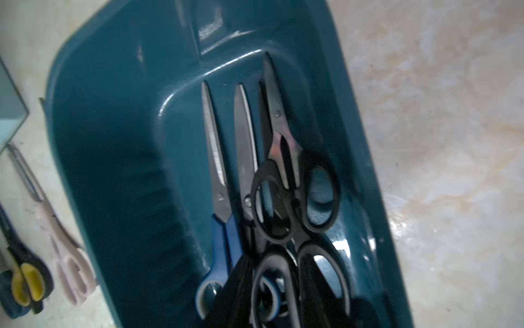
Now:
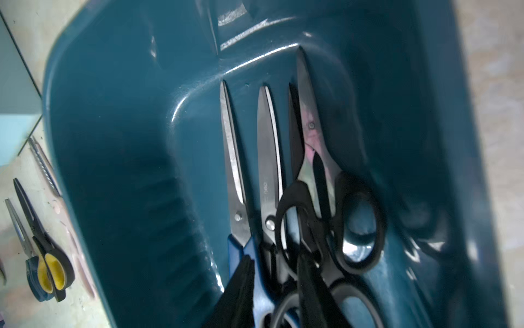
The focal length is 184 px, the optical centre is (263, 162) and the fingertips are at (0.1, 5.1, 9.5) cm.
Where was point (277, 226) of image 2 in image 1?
[253, 199]
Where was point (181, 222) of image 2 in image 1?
[168, 209]
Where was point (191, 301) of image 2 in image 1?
[178, 283]
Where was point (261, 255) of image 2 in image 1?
[241, 230]
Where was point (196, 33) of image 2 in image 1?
[180, 41]
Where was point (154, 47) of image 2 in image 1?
[143, 52]
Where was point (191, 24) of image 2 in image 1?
[175, 33]
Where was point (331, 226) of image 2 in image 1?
[297, 195]
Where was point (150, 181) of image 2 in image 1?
[138, 170]
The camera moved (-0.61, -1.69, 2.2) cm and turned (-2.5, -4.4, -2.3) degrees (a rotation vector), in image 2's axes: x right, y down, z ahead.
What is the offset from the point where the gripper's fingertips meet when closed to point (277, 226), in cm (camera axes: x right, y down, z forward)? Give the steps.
Match in image 1: (253, 199)
Lens distortion: small
Without the rotation = (253, 199) rotated by (2.5, 4.4, 2.3) degrees = (266, 191)
Shift in y = 191 − 226 = -35 px
Pixels from centre = 191 − 162 = 29 px
Depth = (focal length × move down − pixels from centre × move ahead) ÷ shift = (184 × (-1.69) − 29 × 2.2) ÷ (-35) = (-310.96 − 63.8) ÷ (-35) = -374.76 ÷ (-35) = 10.7 cm
Right of the camera ≈ 0.8 cm
Down from the camera ≈ 3.5 cm
Offset = (right, down, depth) − fingertips = (0.8, 3.5, 10.7) − (0.1, 5.1, 9.5) = (0.7, -1.6, 1.2) cm
Between the fingers? no
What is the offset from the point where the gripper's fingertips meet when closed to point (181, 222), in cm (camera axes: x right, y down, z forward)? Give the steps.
Match in image 1: (168, 209)
Lens distortion: small
Without the rotation = (168, 209) rotated by (2.5, 4.4, 2.3) degrees = (184, 196)
Shift in y = 196 − 222 = -26 px
Pixels from centre = 196 − 162 = 34 px
Depth = (focal length × move down − pixels from centre × move ahead) ÷ shift = (184 × (-1.69) − 34 × 2.2) ÷ (-26) = (-310.96 − 74.8) ÷ (-26) = -385.76 ÷ (-26) = 14.8 cm
Right of the camera ≈ -6.6 cm
Down from the camera ≈ 4.5 cm
Offset = (right, down, depth) − fingertips = (-6.6, 4.5, 14.8) − (0.1, 5.1, 9.5) = (-6.7, -0.6, 5.3) cm
Between the fingers? no
